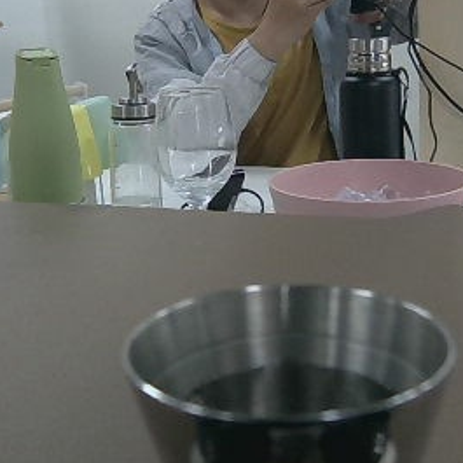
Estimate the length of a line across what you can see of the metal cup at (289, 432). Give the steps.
True size ≈ 3.8 cm
Edge pixels: (151, 432), (428, 432)
Apparent size = 428 - 151 = 277 px
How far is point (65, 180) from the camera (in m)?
0.79
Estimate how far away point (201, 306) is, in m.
0.14
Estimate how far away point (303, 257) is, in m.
0.54
